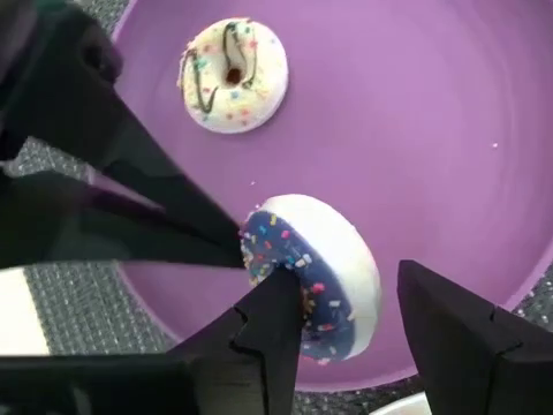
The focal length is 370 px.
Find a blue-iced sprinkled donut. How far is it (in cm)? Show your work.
Location: (298, 236)
Edges: (267, 202), (367, 346)
Apparent span = √((367 − 267)² + (346 − 202)²) = 175 px
Physical span ≈ 4.4 cm
Distance from the camera = focal length × physical span ÷ apparent span = 370 × 4.4 ÷ 175 = 9.3 cm
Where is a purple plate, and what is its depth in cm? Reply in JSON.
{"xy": [430, 130], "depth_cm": 14.4}
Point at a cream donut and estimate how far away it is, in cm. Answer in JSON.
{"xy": [233, 80], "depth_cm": 15.7}
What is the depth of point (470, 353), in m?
0.066
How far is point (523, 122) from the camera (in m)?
0.129
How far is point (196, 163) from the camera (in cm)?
17.1
